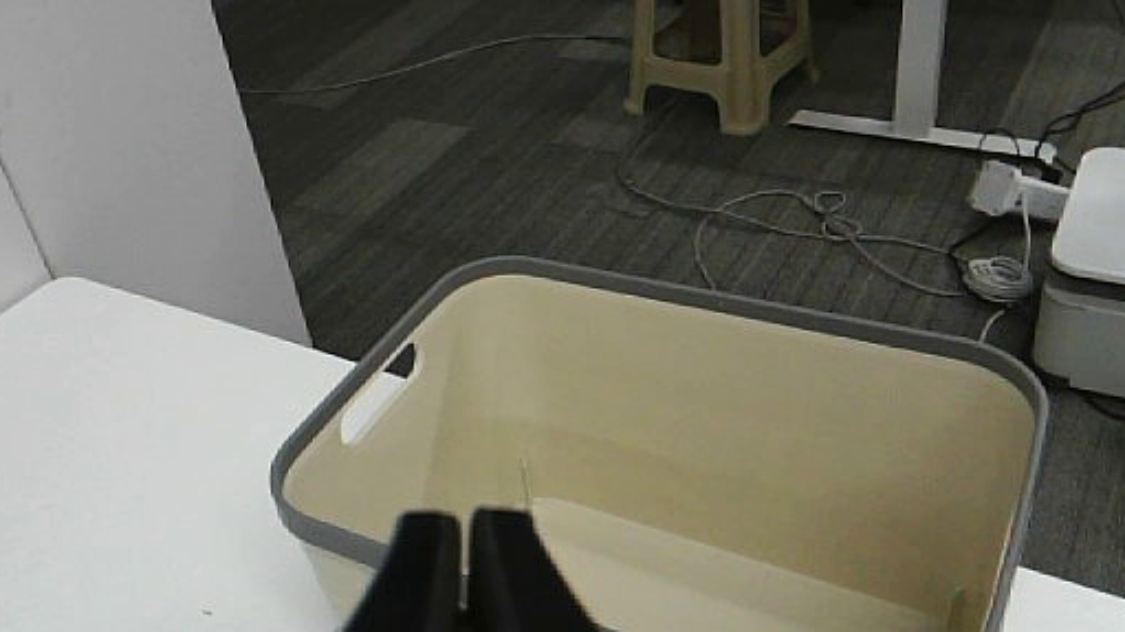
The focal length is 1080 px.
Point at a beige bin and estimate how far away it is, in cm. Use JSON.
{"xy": [749, 419], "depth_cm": 68.5}
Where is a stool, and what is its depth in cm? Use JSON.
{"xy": [718, 3], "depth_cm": 277.2}
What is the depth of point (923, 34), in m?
2.405
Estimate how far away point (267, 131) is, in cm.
322.7
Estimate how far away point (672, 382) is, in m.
0.703
